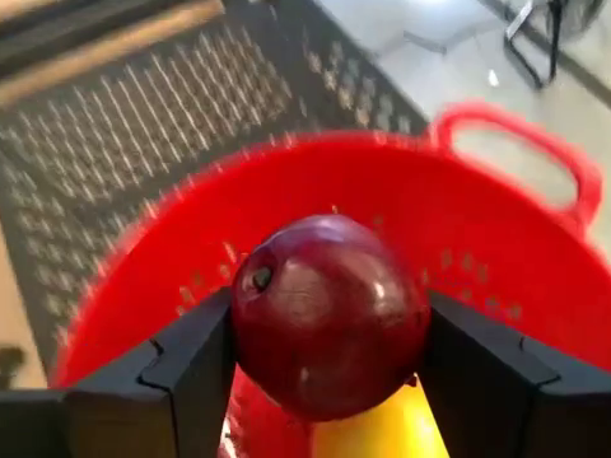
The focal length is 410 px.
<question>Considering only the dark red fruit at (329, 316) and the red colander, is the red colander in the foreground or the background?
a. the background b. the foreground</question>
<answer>a</answer>
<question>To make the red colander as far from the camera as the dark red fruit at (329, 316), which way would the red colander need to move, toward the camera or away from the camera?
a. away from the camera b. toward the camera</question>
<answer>b</answer>
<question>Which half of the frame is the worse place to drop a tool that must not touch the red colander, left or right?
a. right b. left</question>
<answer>a</answer>
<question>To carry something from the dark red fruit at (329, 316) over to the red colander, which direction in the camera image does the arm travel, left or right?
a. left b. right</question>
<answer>b</answer>
